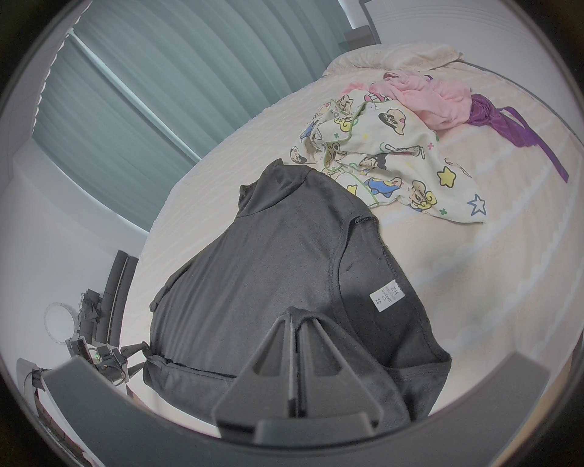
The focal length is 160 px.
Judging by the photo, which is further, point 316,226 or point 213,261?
point 213,261

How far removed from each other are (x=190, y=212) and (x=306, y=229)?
528mm

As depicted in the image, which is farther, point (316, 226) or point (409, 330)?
point (316, 226)

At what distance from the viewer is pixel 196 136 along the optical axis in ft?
3.866

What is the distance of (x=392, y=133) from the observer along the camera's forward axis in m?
0.152

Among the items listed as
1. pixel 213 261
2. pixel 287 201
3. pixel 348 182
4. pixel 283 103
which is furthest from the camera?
pixel 283 103

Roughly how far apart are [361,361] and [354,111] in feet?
0.907

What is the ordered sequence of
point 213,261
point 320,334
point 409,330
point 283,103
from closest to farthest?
point 320,334 → point 409,330 → point 213,261 → point 283,103

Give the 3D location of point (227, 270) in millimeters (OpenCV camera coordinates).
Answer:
(-113, 65, 263)

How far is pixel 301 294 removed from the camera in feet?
0.595

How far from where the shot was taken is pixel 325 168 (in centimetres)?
25.8

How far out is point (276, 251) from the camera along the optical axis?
9.00 inches

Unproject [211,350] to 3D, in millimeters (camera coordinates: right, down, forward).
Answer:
(-127, 184, 197)

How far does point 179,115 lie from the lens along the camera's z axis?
0.989 meters

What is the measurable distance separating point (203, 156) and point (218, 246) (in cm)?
149.7

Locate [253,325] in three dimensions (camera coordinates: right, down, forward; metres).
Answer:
(-0.051, 0.122, 0.189)

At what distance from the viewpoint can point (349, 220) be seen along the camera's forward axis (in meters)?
0.167

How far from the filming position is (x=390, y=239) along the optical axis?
162 millimetres

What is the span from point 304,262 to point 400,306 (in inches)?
4.72

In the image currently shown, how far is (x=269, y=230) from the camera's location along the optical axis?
25.6cm

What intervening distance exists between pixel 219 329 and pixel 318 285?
0.174 metres

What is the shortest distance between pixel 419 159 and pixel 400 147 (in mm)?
27
